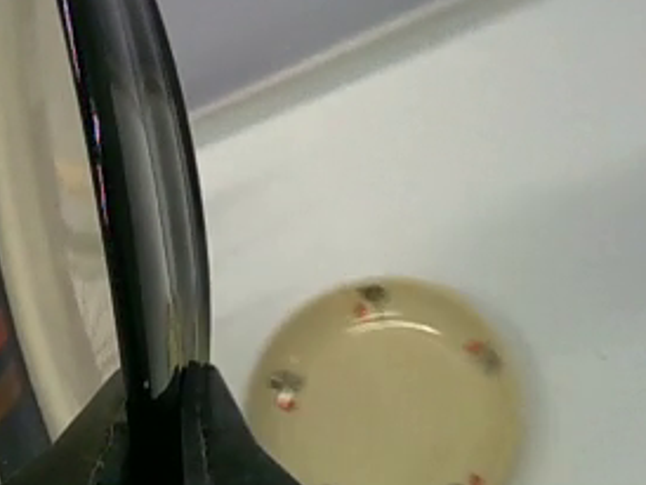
distance camera the surface at (331,229) -> 56.6 cm
distance camera the surface at (399,168) -> 56.5 cm
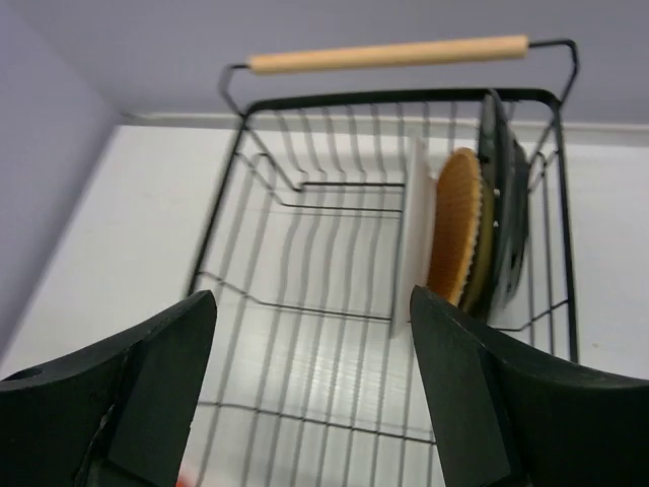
distance camera the surface at (86,455) -> 7.1 cm
distance camera the surface at (6,131) -> 57.1 cm
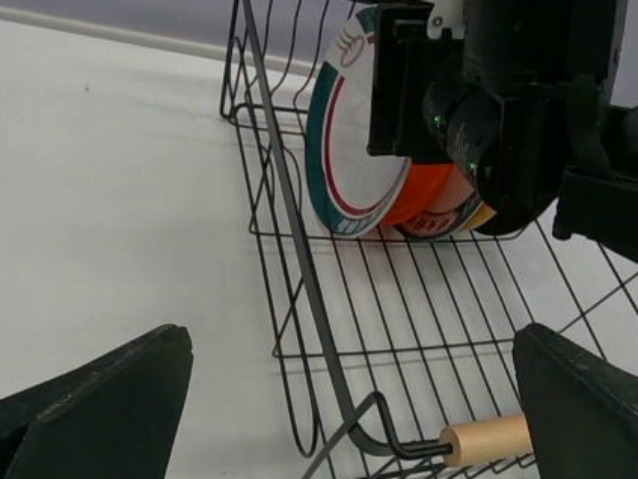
distance camera the surface at (426,222) -> 53.3 cm
distance camera the surface at (628,80) -> 83.1 cm
